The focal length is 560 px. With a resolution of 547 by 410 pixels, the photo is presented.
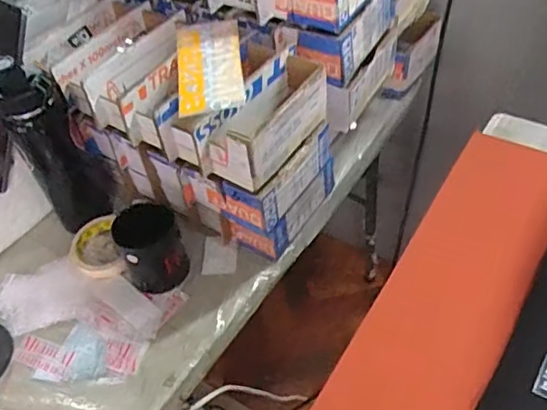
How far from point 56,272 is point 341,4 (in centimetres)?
52.8

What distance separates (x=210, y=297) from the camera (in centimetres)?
75.6

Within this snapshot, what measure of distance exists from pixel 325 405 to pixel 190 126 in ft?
1.01

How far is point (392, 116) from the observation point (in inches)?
36.45

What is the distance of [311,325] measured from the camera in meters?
1.62

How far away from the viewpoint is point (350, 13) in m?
0.69

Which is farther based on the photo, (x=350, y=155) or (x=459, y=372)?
(x=350, y=155)

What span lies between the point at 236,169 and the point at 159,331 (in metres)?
0.25

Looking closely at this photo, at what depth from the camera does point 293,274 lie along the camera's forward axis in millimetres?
1601

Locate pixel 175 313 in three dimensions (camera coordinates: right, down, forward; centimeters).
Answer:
(-12.8, 14.3, 73.8)

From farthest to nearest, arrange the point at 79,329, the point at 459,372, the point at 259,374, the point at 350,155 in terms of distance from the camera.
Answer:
the point at 259,374
the point at 350,155
the point at 79,329
the point at 459,372

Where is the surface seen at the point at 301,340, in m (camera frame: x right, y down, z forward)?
(0.080, 0.387, 1.597)

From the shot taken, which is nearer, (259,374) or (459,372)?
(459,372)

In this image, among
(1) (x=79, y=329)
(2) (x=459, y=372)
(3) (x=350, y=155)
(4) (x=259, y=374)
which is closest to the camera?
(2) (x=459, y=372)

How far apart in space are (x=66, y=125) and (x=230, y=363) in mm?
922

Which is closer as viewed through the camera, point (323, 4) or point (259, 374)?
point (323, 4)

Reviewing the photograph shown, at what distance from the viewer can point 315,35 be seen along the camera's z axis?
71.0cm

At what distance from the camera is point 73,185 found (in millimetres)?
808

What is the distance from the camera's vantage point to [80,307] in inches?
29.90

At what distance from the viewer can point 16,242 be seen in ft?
2.81

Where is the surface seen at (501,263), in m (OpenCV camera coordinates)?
(0.218, 0.056, 0.537)

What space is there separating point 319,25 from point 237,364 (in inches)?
40.74

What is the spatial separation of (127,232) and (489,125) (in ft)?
1.59
